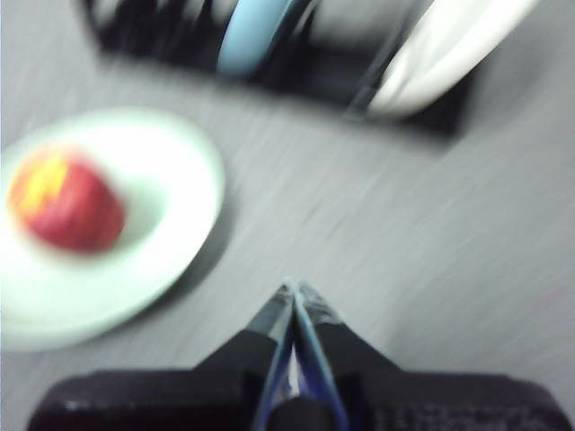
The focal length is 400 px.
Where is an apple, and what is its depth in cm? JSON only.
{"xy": [63, 201], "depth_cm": 25.8}
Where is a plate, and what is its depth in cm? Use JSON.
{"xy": [455, 31], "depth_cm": 27.2}
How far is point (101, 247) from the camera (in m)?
0.29
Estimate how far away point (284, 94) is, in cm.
40.6
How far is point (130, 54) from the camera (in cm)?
44.4
